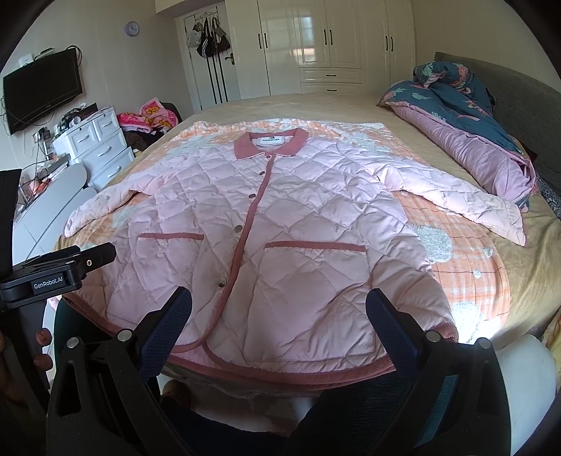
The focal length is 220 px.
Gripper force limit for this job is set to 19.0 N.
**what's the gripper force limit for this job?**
The gripper force limit is 19.0 N.

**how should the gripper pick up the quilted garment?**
Pinch a fold of the fabric gently and lift slowly so the buttons and trim don't snag.

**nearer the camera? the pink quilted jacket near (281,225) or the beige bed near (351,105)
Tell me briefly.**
The pink quilted jacket, by the look of it.

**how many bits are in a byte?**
Eight bits

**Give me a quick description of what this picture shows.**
A pink quilted garment with darker pink trim is spread out on a bed, with white cabinets behind, a dark screen on the left wall and black gripper parts in the foreground.

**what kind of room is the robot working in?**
It looks like a bedroom, with a large bed taking up most of the view.

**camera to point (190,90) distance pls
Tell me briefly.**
Roughly 2.798 m from the viewpoint.

